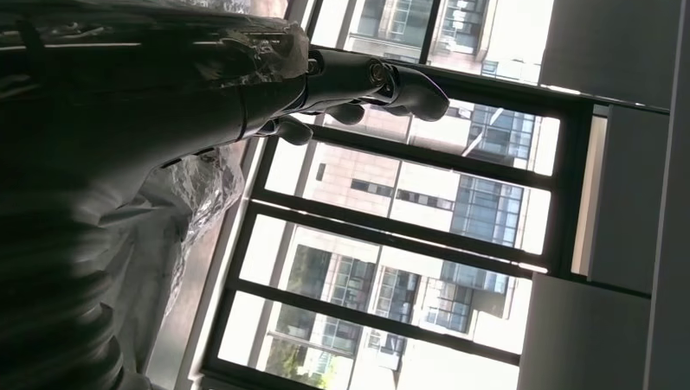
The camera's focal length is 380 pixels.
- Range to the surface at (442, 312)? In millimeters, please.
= 2644
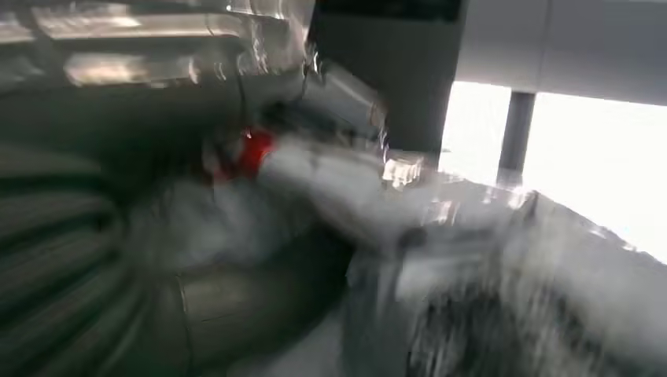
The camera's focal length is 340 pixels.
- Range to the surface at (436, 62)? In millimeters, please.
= 284
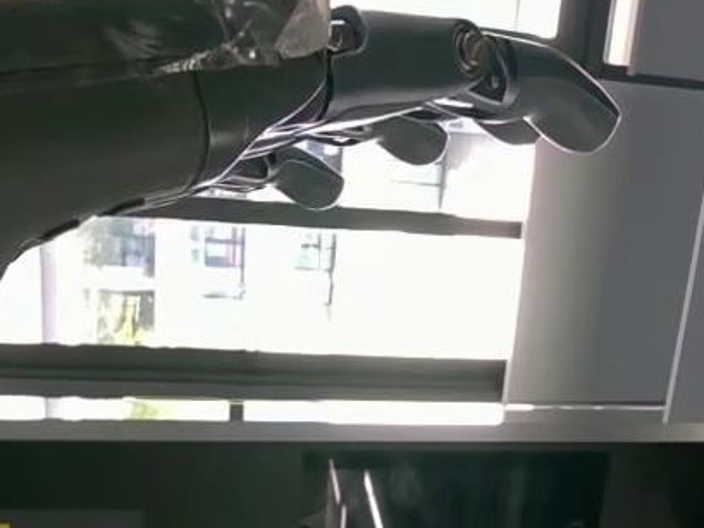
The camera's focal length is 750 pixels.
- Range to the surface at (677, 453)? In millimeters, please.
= 538
